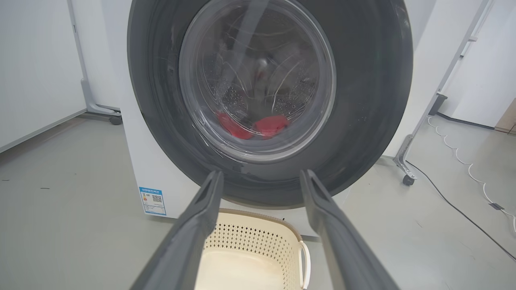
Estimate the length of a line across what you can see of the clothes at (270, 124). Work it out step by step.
Real span ≈ 6.7 cm
Opposite edges: (260, 132), (283, 116)
Apparent span = √((283 − 260)² + (132 − 116)²) = 28 px
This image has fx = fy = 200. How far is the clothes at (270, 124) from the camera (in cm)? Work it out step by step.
Depth = focal length × real span / apparent span = 200 × 6.7 / 28 = 47.9 cm
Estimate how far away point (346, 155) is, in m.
0.368
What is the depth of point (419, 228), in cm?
71.6
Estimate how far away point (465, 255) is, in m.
0.627
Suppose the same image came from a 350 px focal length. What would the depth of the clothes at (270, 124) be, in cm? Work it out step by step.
Depth = focal length × real span / apparent span = 350 × 6.7 / 28 = 83.8 cm
